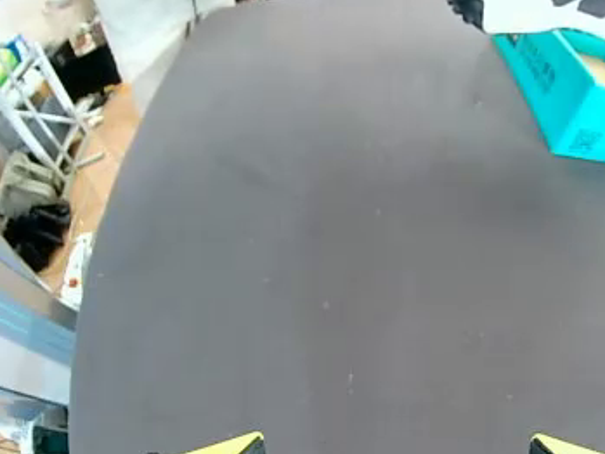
Of the two, the surface at (x=451, y=38) and the surface at (x=437, y=389), the one nearest the camera is the surface at (x=437, y=389).
In this image, the depth of the surface at (x=302, y=139) is roughly 48.7 cm.
The straight-line distance between the surface at (x=437, y=389) and the surface at (x=451, y=38) is 63.9 cm.
Seen from the camera, the surface at (x=221, y=347) lies at a depth of 35.0 cm.
The depth of the surface at (x=467, y=214) is 38.8 cm.
The 3D distance between the surface at (x=302, y=139) and the surface at (x=97, y=207) comes to 152.1 cm.
The scene depth at the surface at (x=97, y=207) is 161.6 cm.
The scene depth at the surface at (x=415, y=201) is 40.6 cm.
